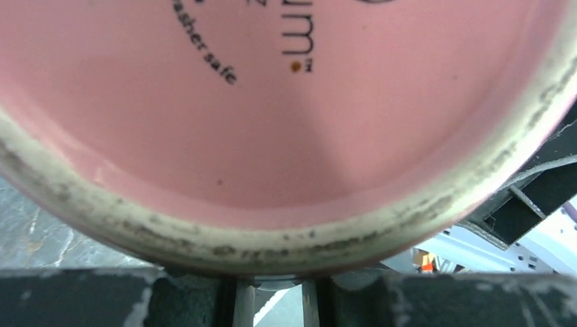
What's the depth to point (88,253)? 35.0cm
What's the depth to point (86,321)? 3.1cm
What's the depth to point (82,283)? 3.4cm
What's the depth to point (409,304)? 3.3cm
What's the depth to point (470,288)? 3.4cm
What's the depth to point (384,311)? 3.2cm
